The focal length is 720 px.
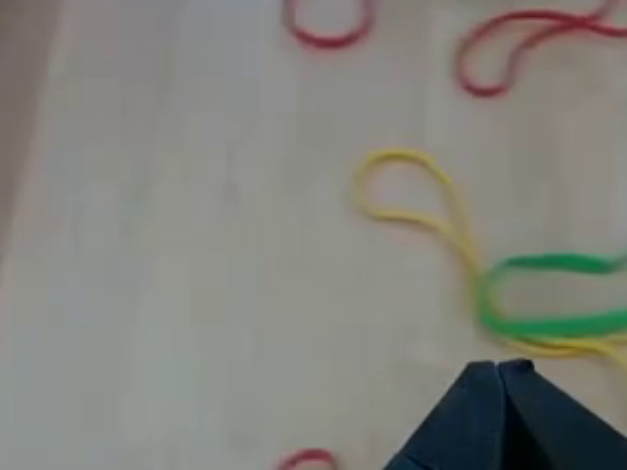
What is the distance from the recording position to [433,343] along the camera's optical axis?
0.223 meters

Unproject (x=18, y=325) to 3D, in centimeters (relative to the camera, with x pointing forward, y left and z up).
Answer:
(24.4, 9.4, -3.0)

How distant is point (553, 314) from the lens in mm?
221

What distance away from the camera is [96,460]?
0.225 metres

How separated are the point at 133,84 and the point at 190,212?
2.22 inches

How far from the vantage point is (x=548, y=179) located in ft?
0.780

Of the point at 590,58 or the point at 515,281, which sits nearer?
the point at 515,281

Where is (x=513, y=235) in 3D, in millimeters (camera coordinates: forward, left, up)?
(232, -67, 0)

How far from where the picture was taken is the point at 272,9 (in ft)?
0.907

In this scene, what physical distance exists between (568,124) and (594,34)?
40 mm

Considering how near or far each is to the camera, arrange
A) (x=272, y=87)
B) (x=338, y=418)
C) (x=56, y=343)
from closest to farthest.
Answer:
(x=338, y=418)
(x=56, y=343)
(x=272, y=87)

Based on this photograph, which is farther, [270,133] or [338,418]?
[270,133]

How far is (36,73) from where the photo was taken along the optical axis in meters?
0.279

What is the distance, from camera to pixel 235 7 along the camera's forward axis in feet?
0.915

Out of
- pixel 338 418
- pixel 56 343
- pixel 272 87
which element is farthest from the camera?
pixel 272 87

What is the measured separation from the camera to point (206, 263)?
0.798 ft

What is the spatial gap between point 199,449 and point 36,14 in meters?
0.177

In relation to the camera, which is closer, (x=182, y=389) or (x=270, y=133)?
(x=182, y=389)

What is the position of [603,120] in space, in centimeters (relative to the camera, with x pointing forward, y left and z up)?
(24.3, -10.2, 4.1)

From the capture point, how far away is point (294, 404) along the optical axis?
0.730 ft

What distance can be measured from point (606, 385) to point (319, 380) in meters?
0.090

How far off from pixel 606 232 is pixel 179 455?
15.4cm

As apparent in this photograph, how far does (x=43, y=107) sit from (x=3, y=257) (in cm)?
5.7
